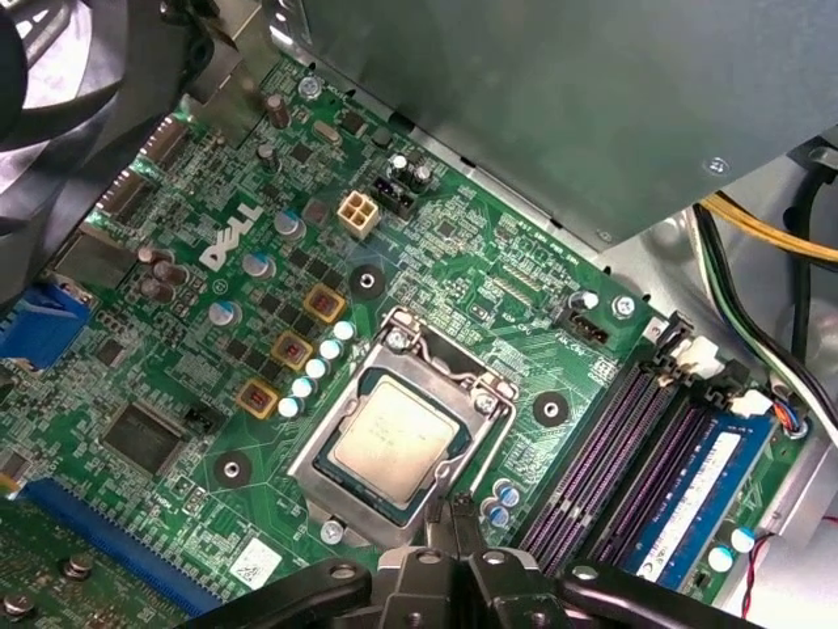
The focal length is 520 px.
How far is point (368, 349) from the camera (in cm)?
17.5
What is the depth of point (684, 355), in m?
0.167
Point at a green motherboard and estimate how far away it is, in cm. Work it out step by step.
Position in the image: (485, 275)
Endpoints: (171, 564), (447, 165)
Size in the image = √((447 − 171)² + (564 − 165)²) = 485 px
Physical size ≈ 16.2 cm
Distance from the camera = focal length × physical size / size in the image = 520 × 16.2 / 485 = 17.4 cm
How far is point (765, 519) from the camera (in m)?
0.185
